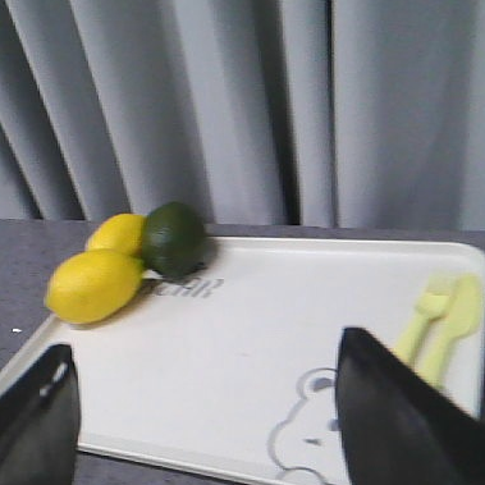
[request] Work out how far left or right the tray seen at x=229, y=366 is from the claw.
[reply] Right: 18 millimetres.
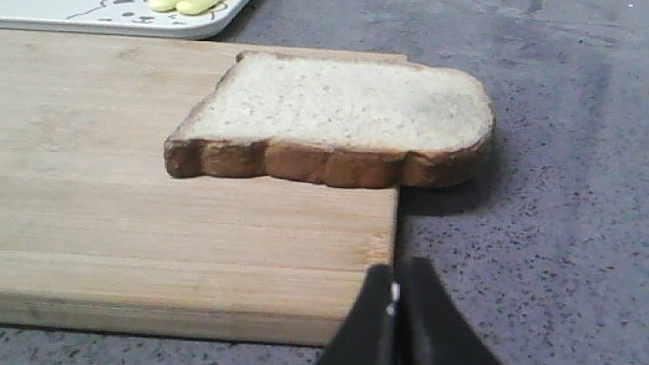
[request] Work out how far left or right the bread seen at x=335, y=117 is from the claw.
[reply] Left: 31 millimetres.
